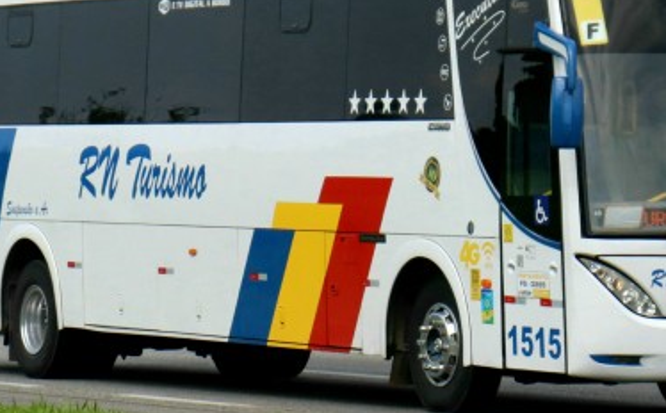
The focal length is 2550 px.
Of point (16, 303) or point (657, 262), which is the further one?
point (16, 303)

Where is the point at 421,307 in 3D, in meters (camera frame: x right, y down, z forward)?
(0.63, 0.72, 18.27)

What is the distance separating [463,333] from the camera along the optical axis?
17.6 meters

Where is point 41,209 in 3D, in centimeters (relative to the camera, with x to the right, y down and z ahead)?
(-262, 2, 2306)

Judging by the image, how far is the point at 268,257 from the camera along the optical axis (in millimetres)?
20010

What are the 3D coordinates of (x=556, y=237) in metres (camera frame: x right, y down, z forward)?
(1.46, 0.20, 16.69)

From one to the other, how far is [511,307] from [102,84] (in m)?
6.25

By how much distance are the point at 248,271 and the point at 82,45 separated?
3.37 meters

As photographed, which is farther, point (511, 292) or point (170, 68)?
point (170, 68)

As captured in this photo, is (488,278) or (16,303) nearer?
(488,278)

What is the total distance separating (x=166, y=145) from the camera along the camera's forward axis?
21.4m

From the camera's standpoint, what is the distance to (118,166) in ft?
72.1

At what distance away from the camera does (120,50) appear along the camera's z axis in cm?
2202

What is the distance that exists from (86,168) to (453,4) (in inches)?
215

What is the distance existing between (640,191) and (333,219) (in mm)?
3320

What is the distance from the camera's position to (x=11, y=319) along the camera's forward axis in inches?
923

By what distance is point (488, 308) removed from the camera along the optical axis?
17397 millimetres

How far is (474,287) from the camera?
17553mm

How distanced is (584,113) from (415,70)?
81.8 inches

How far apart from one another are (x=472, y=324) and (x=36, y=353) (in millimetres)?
6723

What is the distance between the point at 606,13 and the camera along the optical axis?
55.4 ft
